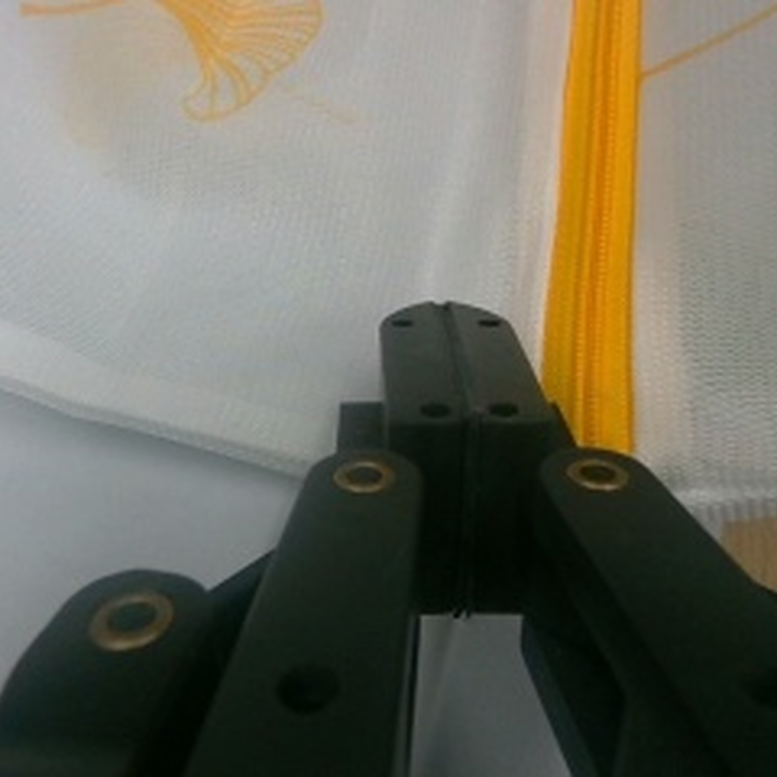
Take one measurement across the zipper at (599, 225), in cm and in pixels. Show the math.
Actual size ≈ 1.1 cm
Opposite edges: (557, 225), (632, 226)
Size in the image = √((632 - 557)² + (226 - 225)²) = 75 px
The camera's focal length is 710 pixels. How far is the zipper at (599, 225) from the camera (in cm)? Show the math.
Depth = focal length · actual size / size in the image = 710 · 1.1 / 75 = 10.4 cm
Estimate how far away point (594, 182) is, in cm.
11.0
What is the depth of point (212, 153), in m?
0.120
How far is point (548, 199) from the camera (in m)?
0.110
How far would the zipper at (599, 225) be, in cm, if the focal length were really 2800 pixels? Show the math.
Depth = focal length · actual size / size in the image = 2800 · 1.1 / 75 = 41.1 cm
